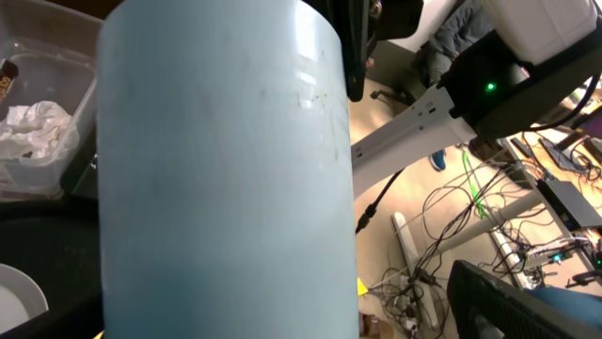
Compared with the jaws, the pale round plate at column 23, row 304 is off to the left.
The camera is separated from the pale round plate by 355mm.
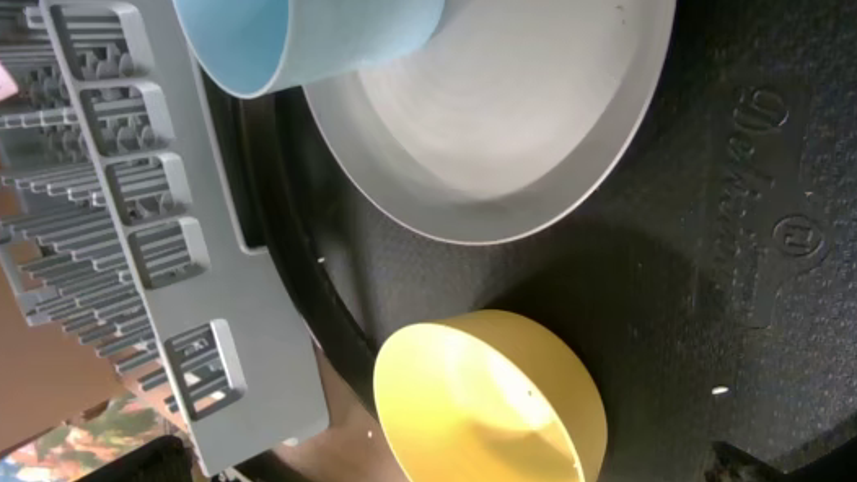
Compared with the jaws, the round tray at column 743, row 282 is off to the right.
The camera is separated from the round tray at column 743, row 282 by 184mm.
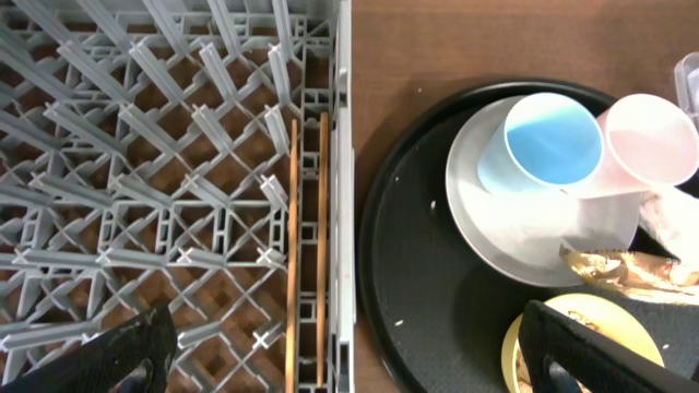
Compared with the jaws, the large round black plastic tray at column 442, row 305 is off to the right.
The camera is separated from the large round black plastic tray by 322mm.
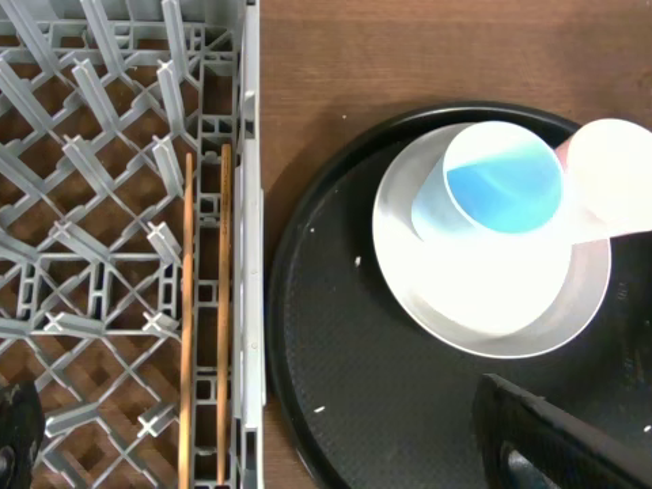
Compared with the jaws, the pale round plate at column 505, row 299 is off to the right.
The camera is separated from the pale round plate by 343mm.
